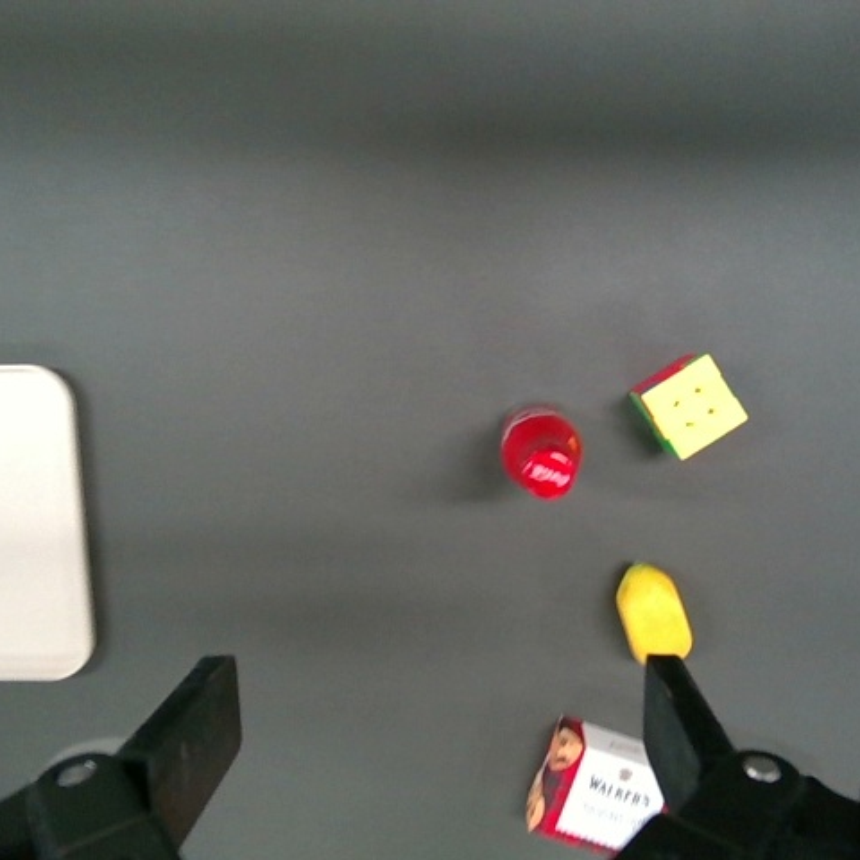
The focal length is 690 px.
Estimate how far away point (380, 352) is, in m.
0.554
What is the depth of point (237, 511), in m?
0.572
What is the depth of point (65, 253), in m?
0.553
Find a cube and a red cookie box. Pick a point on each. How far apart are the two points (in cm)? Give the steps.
Cube: pixel (688, 407), depth ≈ 49.8 cm
Red cookie box: pixel (597, 789), depth ≈ 54.7 cm
Difference in the image plane ≈ 30.8 cm
Depth difference = 54.7 - 49.8 = 4.9 cm
Distance = √(difference in the image plane² + depth difference²) = √(30.8² + 4.9²) = 31.2 cm
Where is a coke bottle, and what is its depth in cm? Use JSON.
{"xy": [541, 455], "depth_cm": 37.8}
